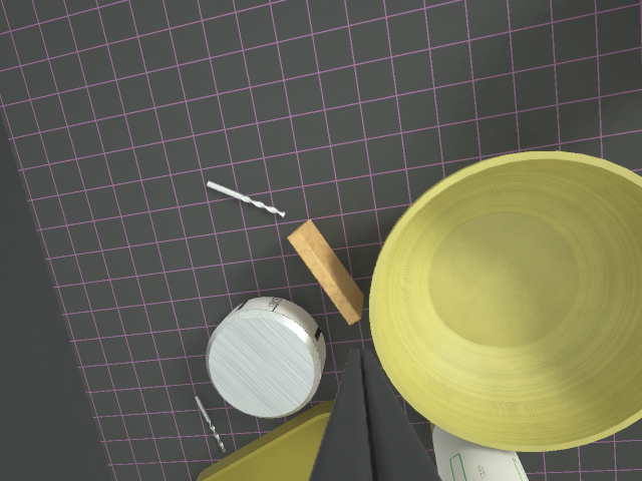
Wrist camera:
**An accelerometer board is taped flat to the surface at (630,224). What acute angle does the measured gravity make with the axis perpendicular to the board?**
58 deg

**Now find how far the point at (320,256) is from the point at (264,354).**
83 mm

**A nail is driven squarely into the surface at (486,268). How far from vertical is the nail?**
0 deg

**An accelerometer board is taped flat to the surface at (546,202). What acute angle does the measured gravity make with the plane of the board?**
56 deg

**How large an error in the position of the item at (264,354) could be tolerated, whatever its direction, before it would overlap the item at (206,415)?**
39 mm

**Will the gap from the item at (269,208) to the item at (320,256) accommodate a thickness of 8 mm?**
yep

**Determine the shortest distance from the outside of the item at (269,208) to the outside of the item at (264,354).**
61 mm

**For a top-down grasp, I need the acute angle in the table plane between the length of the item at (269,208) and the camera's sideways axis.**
21 deg

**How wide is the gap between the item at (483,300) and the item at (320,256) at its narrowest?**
8 mm

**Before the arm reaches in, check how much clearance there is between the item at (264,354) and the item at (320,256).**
33 mm

